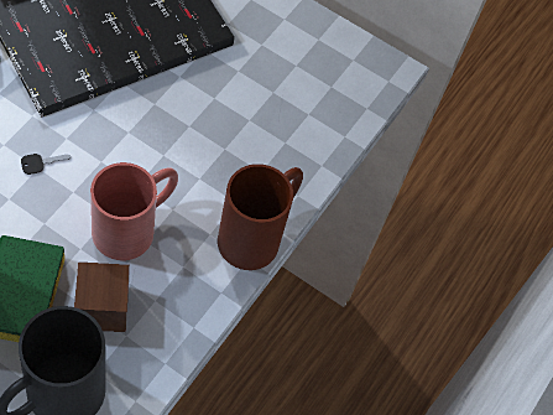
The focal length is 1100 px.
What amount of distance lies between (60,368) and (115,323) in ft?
0.23

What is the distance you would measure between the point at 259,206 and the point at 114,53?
0.26 metres

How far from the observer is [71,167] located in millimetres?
1182

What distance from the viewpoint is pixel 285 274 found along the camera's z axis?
2073mm

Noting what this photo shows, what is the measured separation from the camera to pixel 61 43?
124.1 centimetres

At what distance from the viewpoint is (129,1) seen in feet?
4.21

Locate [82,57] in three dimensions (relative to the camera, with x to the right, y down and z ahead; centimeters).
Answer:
(-22.0, -17.0, 123.6)

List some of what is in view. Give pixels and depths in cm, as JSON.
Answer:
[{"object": "mug", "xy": [126, 200], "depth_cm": 115.0}, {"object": "sponge", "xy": [19, 286], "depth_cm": 107.8}, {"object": "cube", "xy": [104, 294], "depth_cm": 105.9}]

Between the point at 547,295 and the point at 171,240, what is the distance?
38.5 centimetres

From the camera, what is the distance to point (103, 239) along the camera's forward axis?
1107 mm

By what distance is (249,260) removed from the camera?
3.709 feet

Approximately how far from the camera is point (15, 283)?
1079mm

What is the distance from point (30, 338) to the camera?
0.99 meters

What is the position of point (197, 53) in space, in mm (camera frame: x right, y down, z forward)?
(-91, -177, 1266)
